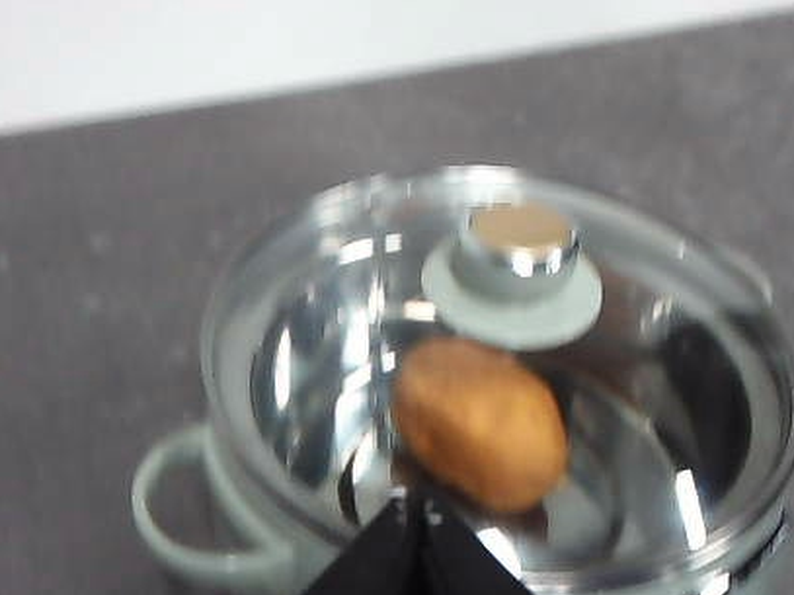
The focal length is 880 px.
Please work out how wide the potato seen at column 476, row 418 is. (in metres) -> 0.086
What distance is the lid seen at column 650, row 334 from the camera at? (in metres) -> 0.424
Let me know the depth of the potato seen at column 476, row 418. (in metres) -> 0.371
